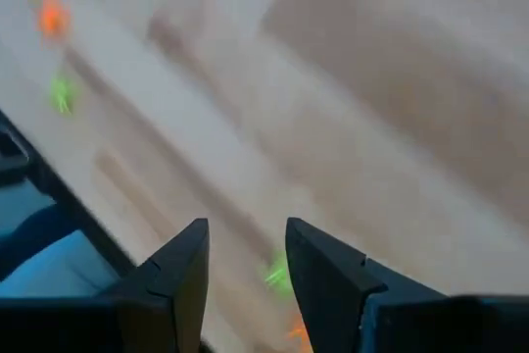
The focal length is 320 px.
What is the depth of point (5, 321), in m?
0.034
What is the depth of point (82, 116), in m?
0.243
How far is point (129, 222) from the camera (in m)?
0.240
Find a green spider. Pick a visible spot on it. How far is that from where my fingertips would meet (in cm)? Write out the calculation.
Where the fingertips would meet: pixel (252, 230), depth ≈ 10.9 cm
Green spider: pixel (62, 89), depth ≈ 24.8 cm
Forward = object depth - fingertip depth = 24.8 - 10.9 = 13.9 cm
Right of the fingertips ≈ -13.6 cm
Down from the fingertips ≈ -8.7 cm
Distance = √(forward² + right² + down²) = √(13.9² + (-13.6)² + (-8.7)²) = 21.3 cm
